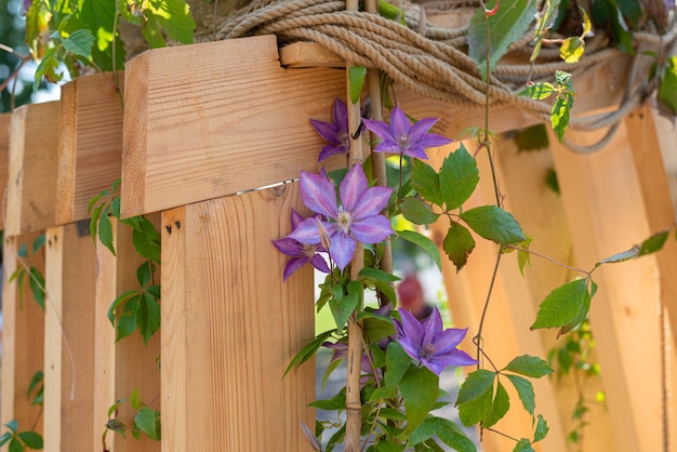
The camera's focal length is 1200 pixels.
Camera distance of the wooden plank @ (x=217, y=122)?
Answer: From the lens, the wooden plank @ (x=217, y=122) is about 1.47 m away.
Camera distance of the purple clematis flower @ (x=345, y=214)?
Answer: From the lens, the purple clematis flower @ (x=345, y=214) is about 1.43 m away.
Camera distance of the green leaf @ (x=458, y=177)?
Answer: From the lens, the green leaf @ (x=458, y=177) is about 1.45 m away.
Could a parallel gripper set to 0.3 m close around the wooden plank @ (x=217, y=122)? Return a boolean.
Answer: true
